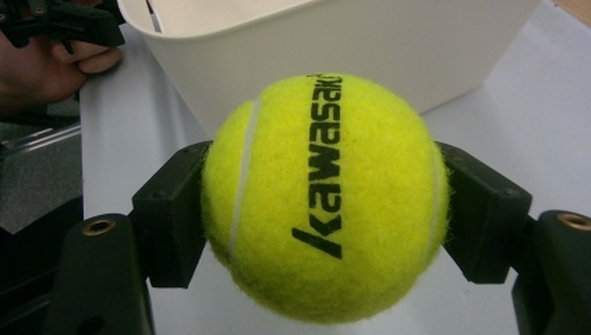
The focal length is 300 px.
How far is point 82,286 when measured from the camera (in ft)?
0.176

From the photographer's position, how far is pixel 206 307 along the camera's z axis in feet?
0.680

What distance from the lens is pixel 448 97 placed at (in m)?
0.250

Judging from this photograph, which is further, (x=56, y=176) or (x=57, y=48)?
(x=56, y=176)

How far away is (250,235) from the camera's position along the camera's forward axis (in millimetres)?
67

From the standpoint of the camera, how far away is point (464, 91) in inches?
10.10

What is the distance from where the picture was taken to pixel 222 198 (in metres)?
0.073

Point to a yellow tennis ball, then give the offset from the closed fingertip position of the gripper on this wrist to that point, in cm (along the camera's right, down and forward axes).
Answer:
(325, 200), offset (-0.2, 0.0, -4.8)

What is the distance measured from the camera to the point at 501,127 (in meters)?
0.252

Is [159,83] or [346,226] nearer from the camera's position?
[346,226]

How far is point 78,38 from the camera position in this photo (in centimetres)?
21.2

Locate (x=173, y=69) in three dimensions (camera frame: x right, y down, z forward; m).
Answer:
(-0.054, -0.044, 0.135)

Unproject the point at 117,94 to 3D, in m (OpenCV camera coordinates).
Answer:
(-0.185, -0.076, 0.315)

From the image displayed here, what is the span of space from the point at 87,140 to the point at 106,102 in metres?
0.046

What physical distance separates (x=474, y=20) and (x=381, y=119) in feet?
0.494

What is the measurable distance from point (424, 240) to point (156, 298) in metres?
0.207

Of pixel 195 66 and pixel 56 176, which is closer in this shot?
pixel 195 66

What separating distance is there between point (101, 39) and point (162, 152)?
0.327ft
